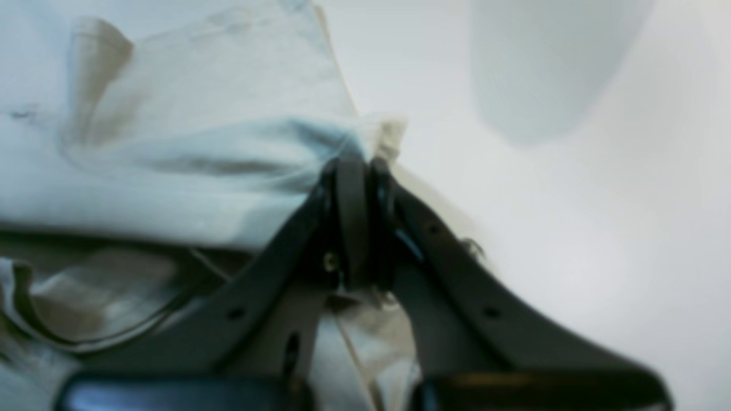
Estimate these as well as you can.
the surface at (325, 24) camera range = 0.212 m.
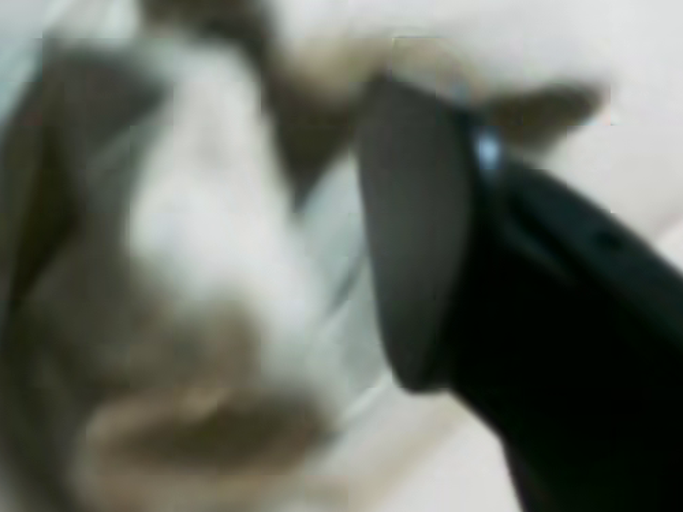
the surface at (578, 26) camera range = 0.290 m.
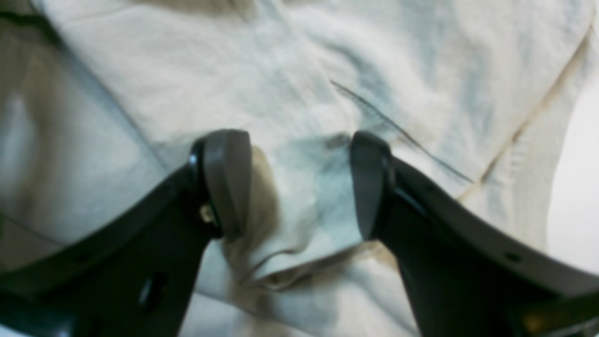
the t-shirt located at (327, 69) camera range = 0.112 m.
